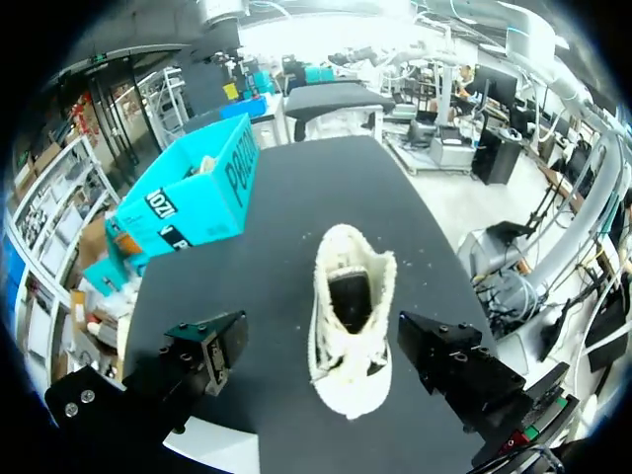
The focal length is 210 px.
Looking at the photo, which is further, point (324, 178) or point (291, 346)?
point (324, 178)

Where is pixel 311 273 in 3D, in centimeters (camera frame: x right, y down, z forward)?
(-1.7, 4.9, 33.7)

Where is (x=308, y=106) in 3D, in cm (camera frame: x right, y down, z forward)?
(-8.3, -84.2, 108.5)

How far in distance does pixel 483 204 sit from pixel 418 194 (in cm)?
157.5

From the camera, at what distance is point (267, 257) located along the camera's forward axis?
0.37m

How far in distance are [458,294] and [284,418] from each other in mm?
314

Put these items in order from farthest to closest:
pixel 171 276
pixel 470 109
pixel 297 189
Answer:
pixel 470 109, pixel 297 189, pixel 171 276

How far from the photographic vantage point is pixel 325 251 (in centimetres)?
29.7

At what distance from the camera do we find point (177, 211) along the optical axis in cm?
32.6

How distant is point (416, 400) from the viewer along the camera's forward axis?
19.2 centimetres

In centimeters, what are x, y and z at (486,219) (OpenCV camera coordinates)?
(135.1, -19.3, 132.4)

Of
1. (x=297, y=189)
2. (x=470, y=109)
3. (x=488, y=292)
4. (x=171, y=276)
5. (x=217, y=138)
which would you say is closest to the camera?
(x=171, y=276)

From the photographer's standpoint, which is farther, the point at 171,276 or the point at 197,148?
the point at 197,148

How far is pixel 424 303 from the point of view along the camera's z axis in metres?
0.28

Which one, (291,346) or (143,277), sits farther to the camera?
(143,277)

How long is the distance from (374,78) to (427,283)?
4.52m

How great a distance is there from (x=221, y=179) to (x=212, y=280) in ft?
0.61

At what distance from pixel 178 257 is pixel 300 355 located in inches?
13.57

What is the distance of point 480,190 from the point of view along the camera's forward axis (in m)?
1.55

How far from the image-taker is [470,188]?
62.16 inches

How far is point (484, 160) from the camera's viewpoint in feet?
4.93

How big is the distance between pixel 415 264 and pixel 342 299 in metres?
0.17

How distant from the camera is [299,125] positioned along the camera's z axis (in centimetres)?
117.2
